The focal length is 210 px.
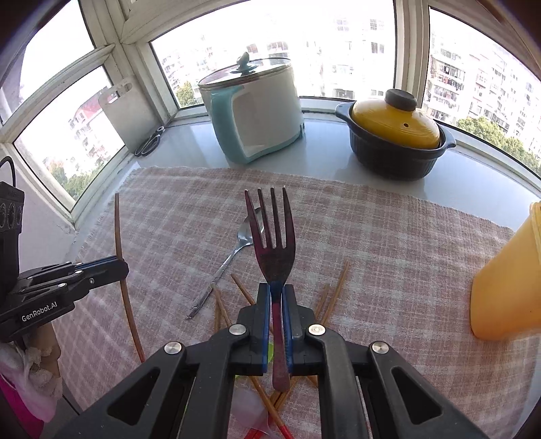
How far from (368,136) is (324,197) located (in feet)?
0.341

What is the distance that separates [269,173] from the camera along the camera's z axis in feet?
1.036

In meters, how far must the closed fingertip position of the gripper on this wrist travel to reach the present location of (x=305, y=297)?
0.090

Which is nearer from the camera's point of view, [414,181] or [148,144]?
[414,181]

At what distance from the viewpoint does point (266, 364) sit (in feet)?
0.211

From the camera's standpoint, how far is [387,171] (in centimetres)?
25.7

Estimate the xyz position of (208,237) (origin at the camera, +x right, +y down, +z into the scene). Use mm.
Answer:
(-86, 3, 272)

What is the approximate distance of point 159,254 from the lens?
0.899ft

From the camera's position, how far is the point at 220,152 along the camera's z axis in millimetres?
384

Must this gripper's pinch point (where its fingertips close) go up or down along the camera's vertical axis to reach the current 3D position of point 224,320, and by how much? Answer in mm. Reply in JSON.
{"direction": "down", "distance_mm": 57}

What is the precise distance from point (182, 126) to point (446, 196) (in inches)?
26.25

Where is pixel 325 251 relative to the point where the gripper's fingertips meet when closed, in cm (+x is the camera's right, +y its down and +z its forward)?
(5.9, -1.8, 10.2)

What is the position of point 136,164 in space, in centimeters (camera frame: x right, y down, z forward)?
(-37.5, -19.6, 46.1)

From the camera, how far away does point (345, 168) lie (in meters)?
0.299

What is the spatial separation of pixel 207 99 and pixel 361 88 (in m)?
0.331

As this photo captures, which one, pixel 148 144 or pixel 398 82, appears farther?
pixel 148 144

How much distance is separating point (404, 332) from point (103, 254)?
48.3cm

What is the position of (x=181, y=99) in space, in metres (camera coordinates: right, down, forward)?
(-0.293, -0.438, 0.519)

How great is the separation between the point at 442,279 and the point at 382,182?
16.2 centimetres

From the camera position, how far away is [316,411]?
0.142 metres

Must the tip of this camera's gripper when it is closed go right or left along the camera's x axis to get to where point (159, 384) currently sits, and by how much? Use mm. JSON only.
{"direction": "left", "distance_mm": 36}

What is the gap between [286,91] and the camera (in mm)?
267

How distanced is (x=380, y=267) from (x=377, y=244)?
3.0cm

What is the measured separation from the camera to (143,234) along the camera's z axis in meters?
0.303

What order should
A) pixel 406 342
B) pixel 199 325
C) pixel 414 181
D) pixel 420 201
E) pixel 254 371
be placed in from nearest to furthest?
pixel 254 371 < pixel 406 342 < pixel 199 325 < pixel 420 201 < pixel 414 181

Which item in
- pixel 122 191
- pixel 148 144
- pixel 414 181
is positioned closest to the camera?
pixel 414 181

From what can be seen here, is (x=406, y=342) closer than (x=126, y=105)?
Yes
